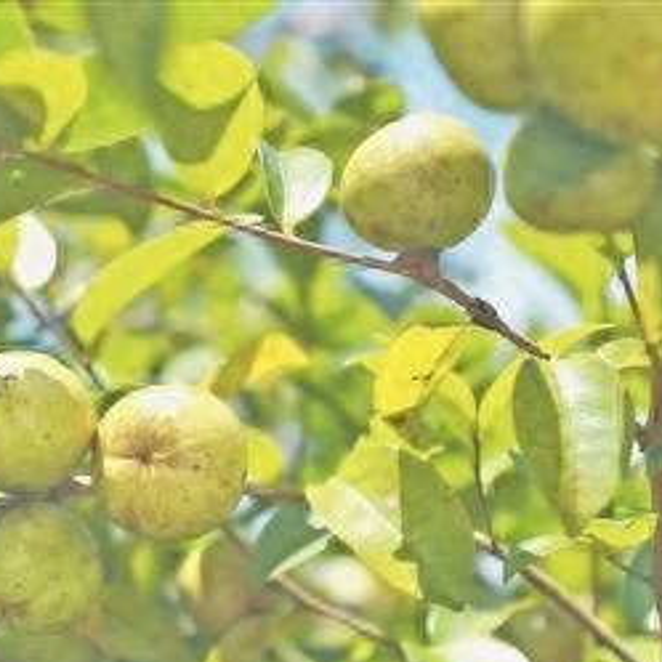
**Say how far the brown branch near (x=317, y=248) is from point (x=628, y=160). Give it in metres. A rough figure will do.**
~0.10m

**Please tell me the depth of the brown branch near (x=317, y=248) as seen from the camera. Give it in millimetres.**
Its depth is about 720mm.

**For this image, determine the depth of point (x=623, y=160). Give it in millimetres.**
About 637mm.

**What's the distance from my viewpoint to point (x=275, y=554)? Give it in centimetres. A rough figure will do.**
It's 83cm away.

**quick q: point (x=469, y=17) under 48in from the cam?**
yes

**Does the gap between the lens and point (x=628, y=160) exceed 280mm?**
yes

